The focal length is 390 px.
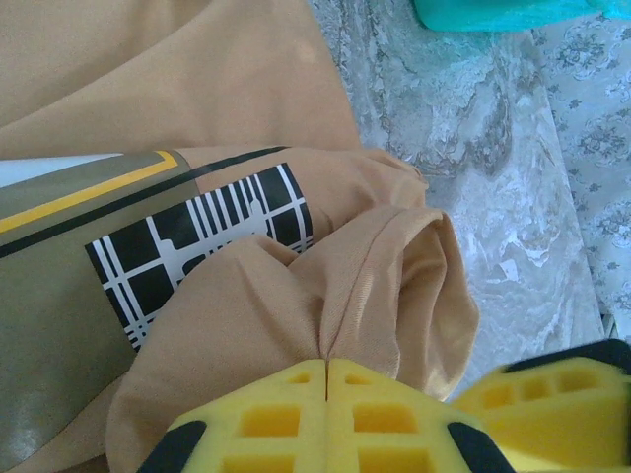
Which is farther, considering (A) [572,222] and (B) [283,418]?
(A) [572,222]

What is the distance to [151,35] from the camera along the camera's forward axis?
13.4cm

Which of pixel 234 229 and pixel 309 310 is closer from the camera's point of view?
pixel 309 310

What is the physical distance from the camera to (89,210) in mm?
104

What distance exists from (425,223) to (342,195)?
36 mm

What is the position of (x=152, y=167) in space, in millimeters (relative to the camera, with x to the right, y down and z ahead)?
(-50, -21, 115)

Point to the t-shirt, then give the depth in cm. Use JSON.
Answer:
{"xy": [296, 304], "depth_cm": 10.5}

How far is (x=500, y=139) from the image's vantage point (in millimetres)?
353

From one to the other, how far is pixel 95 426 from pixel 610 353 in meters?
0.160

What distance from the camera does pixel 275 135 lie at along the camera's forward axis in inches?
6.75

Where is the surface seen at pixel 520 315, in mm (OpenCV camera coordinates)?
(177, 70, 340)

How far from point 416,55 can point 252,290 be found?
234mm

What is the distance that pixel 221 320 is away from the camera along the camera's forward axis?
4.14 inches

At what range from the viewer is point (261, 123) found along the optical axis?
164 millimetres

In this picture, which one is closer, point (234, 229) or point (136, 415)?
point (136, 415)

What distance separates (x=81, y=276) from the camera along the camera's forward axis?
107 millimetres

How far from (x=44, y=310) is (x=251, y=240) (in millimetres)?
58

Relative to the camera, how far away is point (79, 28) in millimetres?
121
